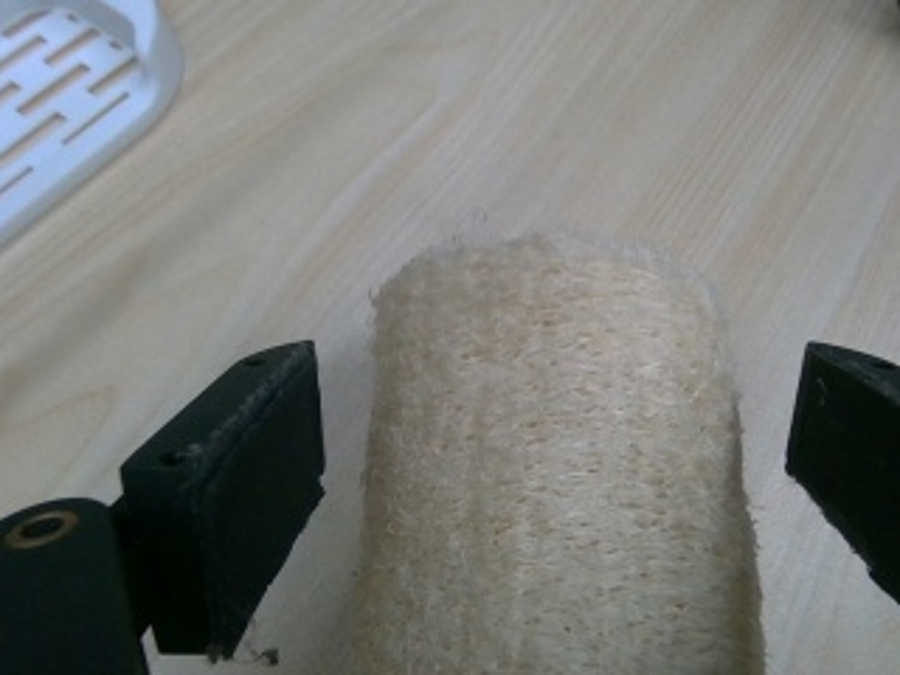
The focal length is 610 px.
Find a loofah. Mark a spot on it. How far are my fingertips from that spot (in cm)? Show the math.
Where the fingertips would meet: pixel (555, 378), depth ≈ 11.4 cm
Loofah: pixel (558, 541), depth ≈ 7.4 cm
Forward = object depth − fingertip depth = 7.4 − 11.4 = -4.0 cm
Right of the fingertips ≈ -0.3 cm
Down from the fingertips ≈ 1.7 cm
Distance = √(forward² + right² + down²) = √((-4.0)² + (-0.3)² + 1.7²) = 4.4 cm
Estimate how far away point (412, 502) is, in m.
0.082
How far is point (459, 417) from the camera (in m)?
0.083
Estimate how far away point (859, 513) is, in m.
0.082
